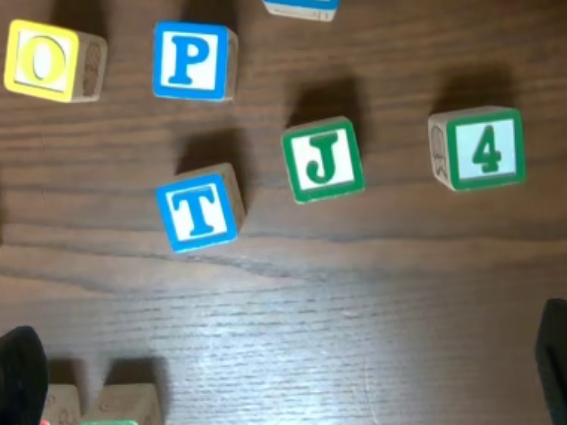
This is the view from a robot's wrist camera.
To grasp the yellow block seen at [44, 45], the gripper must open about 30 millimetres.
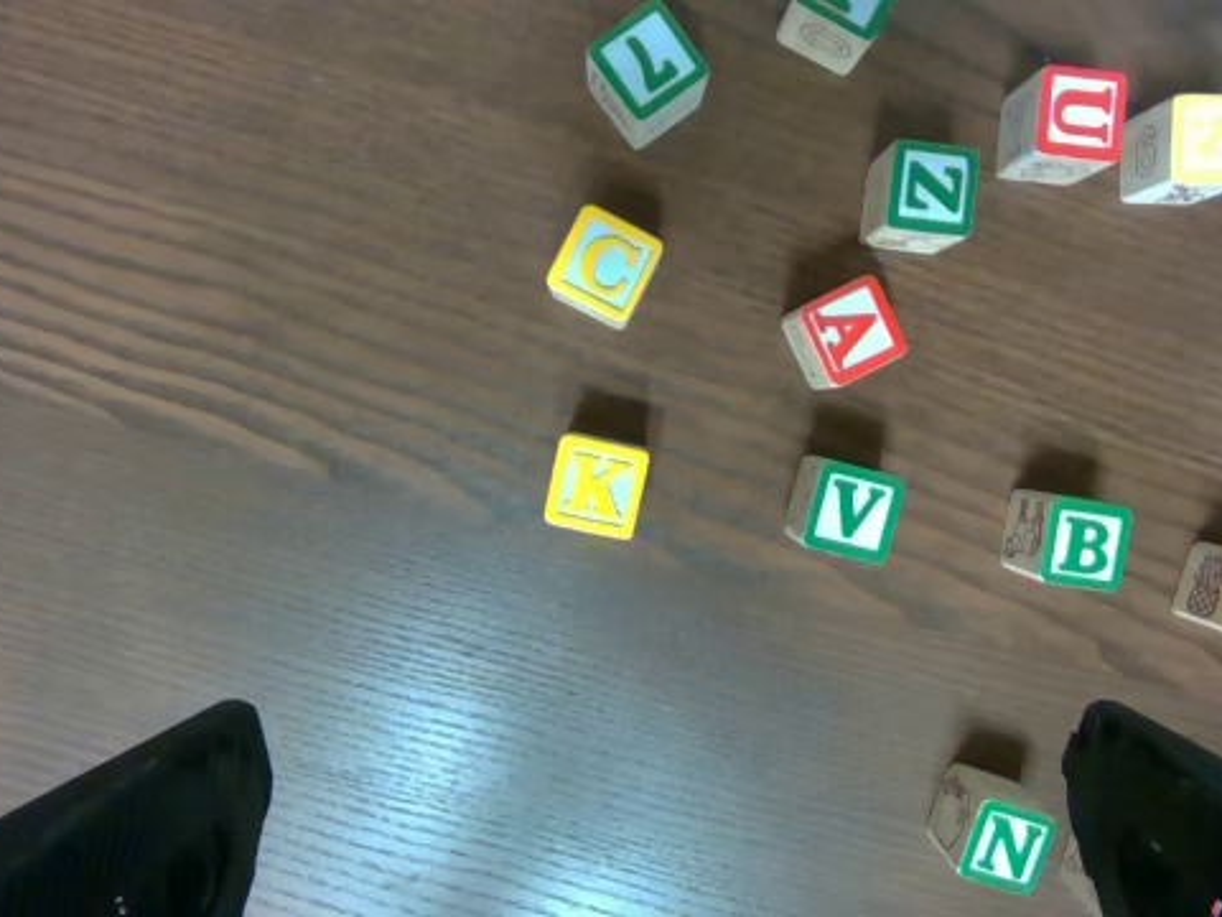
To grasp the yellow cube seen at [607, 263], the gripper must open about 30 millimetres.
